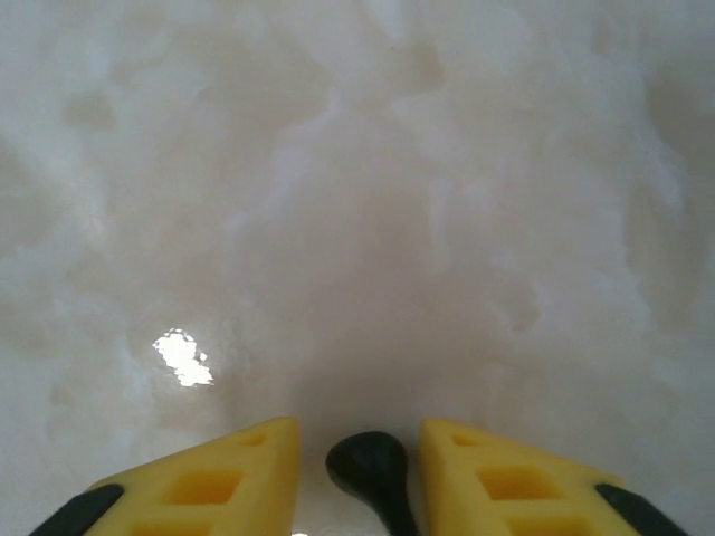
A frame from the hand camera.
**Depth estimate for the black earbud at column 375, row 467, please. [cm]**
About 8.6 cm

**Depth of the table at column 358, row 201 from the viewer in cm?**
About 9.5 cm

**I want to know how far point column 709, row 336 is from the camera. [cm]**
About 8.7 cm

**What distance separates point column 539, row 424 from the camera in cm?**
About 9.1 cm

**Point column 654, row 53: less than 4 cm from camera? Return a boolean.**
False

